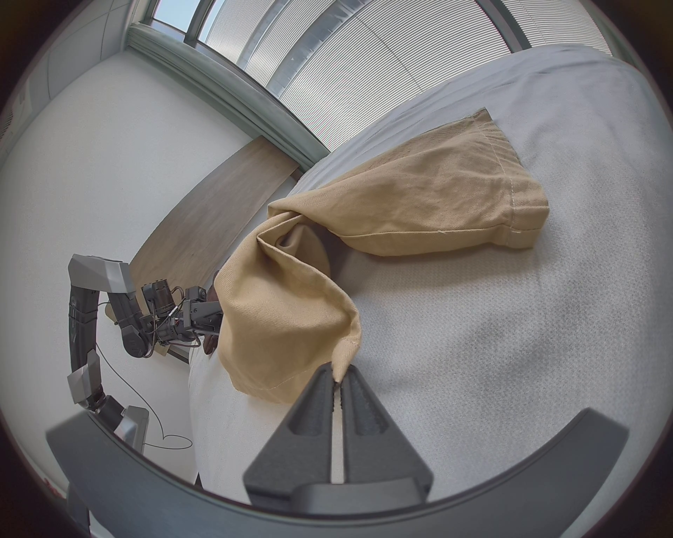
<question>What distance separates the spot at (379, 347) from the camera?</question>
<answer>about 0.108 m</answer>
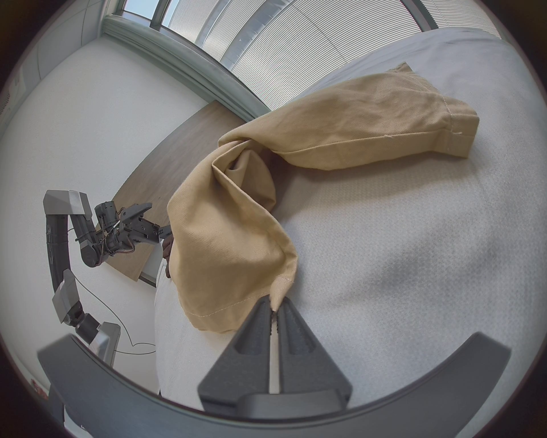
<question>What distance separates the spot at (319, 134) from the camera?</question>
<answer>about 0.093 m</answer>
